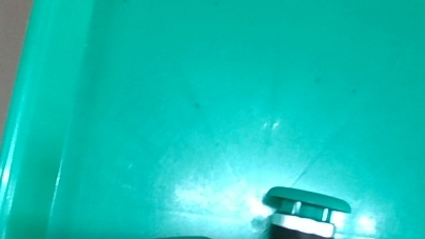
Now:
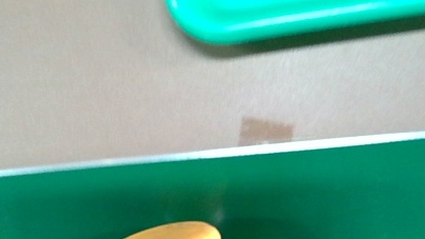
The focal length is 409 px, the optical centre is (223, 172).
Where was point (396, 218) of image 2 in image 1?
out of view
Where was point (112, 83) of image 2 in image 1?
out of view
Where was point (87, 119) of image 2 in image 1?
out of view
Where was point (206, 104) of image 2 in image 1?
out of view
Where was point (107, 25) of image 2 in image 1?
out of view
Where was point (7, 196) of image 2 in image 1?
out of view
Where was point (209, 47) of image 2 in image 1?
out of view
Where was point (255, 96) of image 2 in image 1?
out of view
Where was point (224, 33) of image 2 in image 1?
out of view
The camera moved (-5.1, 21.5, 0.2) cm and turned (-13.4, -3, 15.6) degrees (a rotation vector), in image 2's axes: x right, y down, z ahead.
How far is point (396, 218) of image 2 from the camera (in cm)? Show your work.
In image 1: out of view, so can't triangulate
Depth ≈ 15.6 cm
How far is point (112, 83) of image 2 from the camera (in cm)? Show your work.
In image 1: out of view, so can't triangulate
Depth ≈ 23.4 cm
